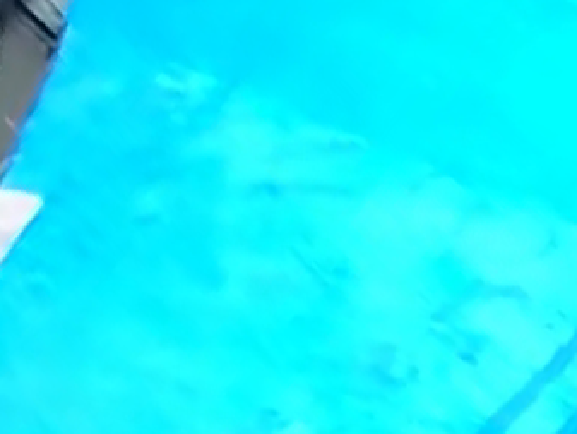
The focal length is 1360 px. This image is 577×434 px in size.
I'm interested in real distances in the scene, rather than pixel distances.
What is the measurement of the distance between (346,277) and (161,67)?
0.497 ft

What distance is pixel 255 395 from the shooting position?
1.548ft

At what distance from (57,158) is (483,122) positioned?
0.604 feet

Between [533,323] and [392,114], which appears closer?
[533,323]

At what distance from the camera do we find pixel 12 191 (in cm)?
55.6

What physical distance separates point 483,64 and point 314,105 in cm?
8.3

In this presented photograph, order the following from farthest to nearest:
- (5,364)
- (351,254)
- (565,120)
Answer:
(565,120) → (351,254) → (5,364)

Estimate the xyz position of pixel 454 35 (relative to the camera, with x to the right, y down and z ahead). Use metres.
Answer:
(0.078, -0.087, 0.667)

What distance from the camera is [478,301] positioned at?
0.517 meters

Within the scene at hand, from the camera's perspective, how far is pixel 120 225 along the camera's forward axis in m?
0.536

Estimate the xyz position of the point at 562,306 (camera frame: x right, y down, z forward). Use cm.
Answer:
(9.8, 3.2, 51.3)

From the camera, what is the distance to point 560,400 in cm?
47.4

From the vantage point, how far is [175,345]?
484mm

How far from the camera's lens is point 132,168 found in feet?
1.859

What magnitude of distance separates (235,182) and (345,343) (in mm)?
97

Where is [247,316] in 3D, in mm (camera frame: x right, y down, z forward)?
(-15, 36, 505)

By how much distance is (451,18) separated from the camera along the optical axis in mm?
684

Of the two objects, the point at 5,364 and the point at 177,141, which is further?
the point at 177,141

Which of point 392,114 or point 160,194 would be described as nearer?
point 160,194

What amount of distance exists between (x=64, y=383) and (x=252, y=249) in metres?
0.104

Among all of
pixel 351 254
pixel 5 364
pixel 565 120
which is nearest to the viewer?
pixel 5 364

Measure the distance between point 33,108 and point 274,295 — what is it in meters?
0.157

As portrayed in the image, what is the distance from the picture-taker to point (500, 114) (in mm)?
610
